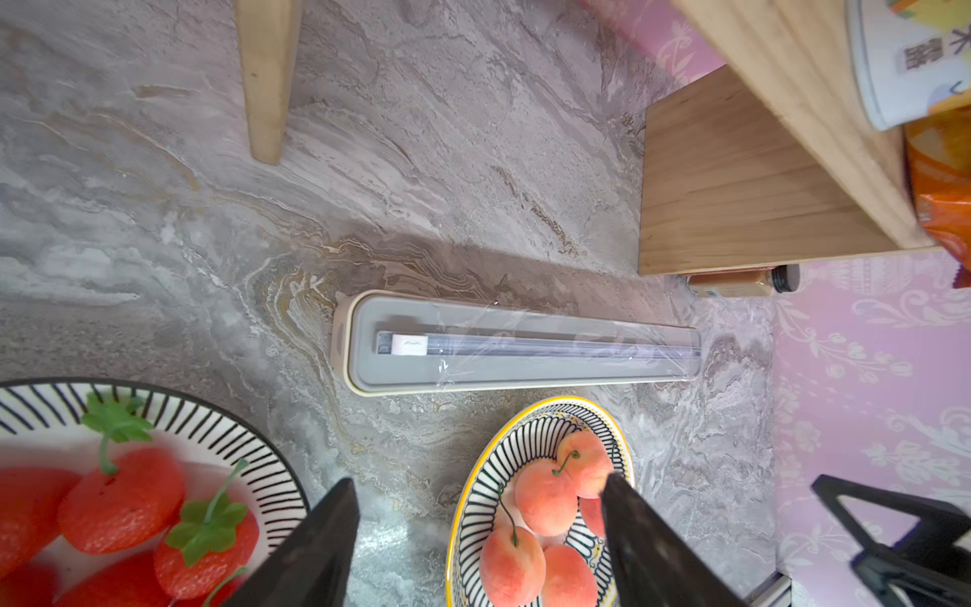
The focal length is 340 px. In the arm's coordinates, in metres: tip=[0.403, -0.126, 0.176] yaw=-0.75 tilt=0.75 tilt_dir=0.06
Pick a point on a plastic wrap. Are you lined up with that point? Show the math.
Plastic wrap: at (552, 342)
Going straight down, the gripper lands at: (352, 388)
Offset right in the image ≈ 0.122 m
Offset up in the image ≈ 0.028 m
Image right, in the arm's axes = (cos(yaw), sin(yaw)) = (cos(-0.75), sin(-0.75)) = (0.732, -0.682)
Image up, in the arm's axes = (-sin(yaw), cos(yaw)) = (0.682, 0.732)
Move = offset right · image right + offset up · image up = 0.122 · (0.732, -0.682) + 0.028 · (0.682, 0.732) = (0.108, -0.063) m
New position = tip + move = (0.403, -0.126) + (0.108, -0.063) = (0.511, -0.189) m
Length of the move = √(0.108² + (-0.063)²) = 0.125 m
Lined up (within 0.02 m)? 0.125 ≥ 0.02, so no
